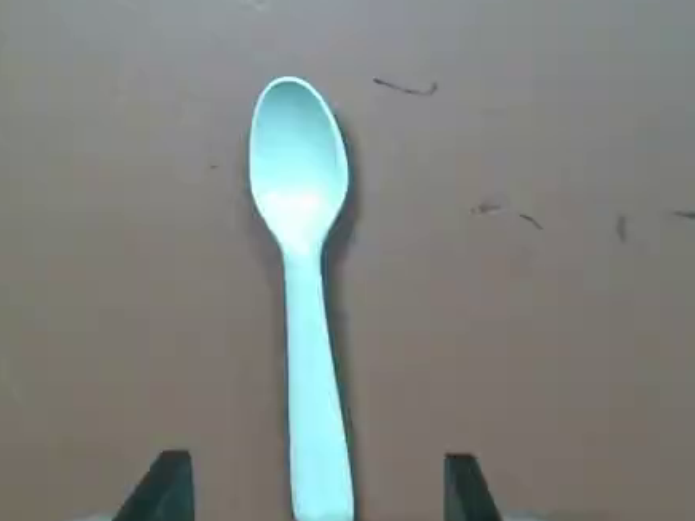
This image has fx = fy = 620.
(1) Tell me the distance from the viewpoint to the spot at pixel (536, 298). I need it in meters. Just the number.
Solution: 0.200
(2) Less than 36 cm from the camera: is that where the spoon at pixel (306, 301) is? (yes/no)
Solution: Yes.
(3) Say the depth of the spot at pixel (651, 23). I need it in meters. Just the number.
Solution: 0.183
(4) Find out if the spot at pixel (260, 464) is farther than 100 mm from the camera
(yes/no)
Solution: Yes.
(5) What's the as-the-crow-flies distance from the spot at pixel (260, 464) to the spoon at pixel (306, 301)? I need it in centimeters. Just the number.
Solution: 6.7
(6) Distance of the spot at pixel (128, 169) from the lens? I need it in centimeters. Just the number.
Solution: 22.6
